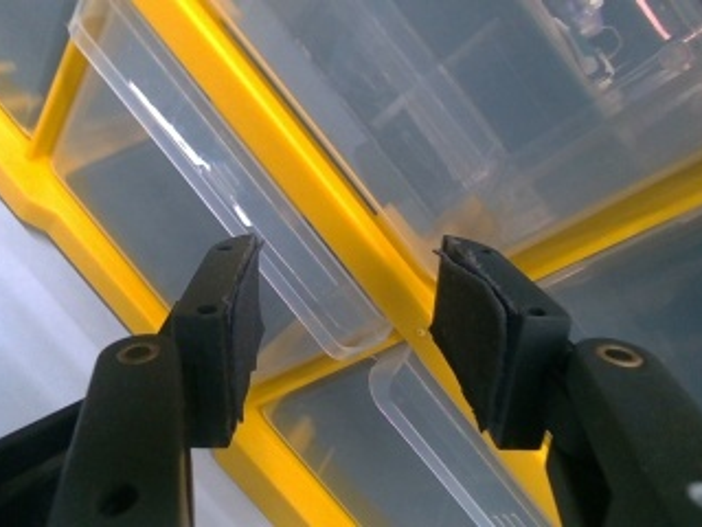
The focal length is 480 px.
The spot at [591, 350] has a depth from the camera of 7.2 cm.
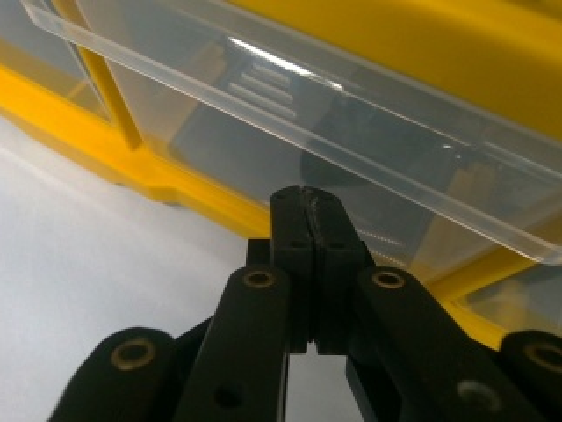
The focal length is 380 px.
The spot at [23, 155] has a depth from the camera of 17.0 cm.
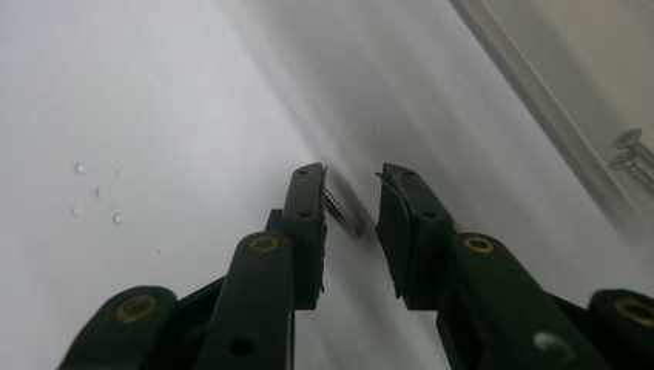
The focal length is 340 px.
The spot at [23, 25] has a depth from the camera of 11.9 cm.
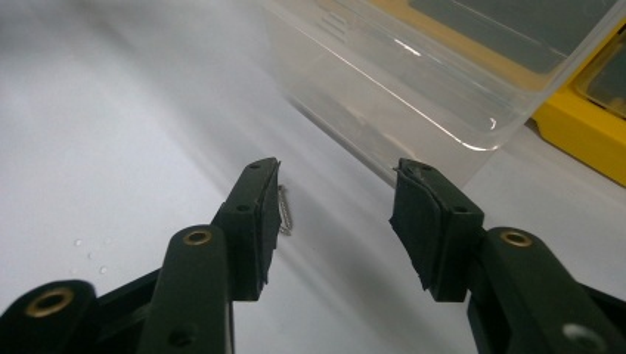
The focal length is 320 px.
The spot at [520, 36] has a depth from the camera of 17.5 cm.
